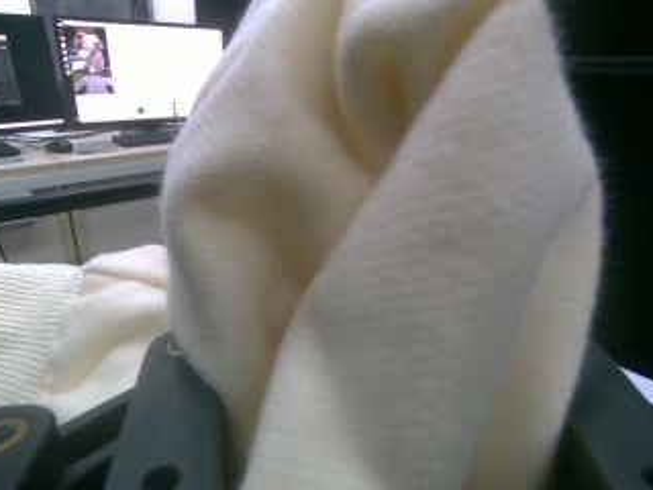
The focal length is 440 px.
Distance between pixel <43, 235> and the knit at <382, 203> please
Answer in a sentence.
The distance is about 143.4 centimeters.
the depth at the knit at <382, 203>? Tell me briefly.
5.5 centimeters, roughly.
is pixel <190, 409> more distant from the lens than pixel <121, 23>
nope
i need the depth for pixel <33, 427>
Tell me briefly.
5.9 centimeters or so.
